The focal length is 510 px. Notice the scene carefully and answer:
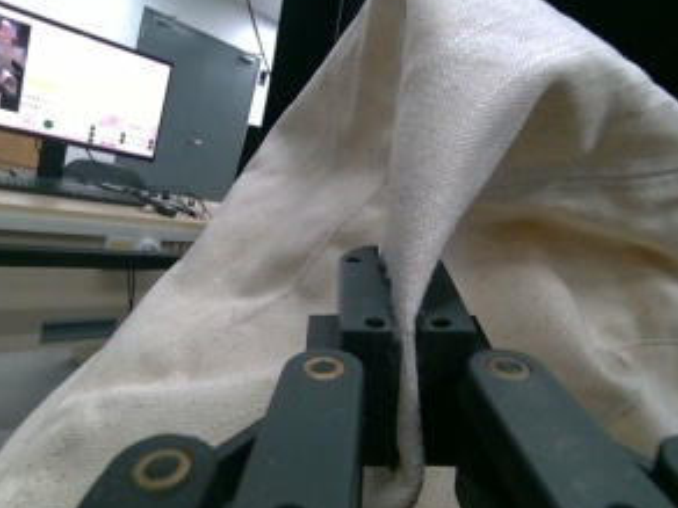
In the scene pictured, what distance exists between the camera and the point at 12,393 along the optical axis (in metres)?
1.70

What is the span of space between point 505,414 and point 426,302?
0.095ft

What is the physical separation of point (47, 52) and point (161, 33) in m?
3.47

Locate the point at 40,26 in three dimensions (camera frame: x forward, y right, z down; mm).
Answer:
(1506, -899, -685)

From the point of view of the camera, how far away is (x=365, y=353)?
8.2 cm

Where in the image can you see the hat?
(539, 200)

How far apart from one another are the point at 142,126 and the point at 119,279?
61.9 centimetres

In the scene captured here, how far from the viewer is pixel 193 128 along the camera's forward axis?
16.393 feet

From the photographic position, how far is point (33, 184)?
1.50 m

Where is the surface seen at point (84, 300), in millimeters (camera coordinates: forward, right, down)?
(1442, -734, 134)

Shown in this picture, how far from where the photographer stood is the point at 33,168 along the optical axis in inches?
69.17

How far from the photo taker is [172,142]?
4.86 meters

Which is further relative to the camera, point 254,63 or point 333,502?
point 254,63

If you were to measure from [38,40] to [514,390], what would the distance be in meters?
1.84

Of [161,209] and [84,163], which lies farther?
[84,163]

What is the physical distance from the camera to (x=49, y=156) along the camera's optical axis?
167.8 centimetres

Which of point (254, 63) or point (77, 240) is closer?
point (77, 240)

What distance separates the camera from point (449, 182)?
0.10 meters

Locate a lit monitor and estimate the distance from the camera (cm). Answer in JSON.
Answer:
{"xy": [56, 91], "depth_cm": 157.9}
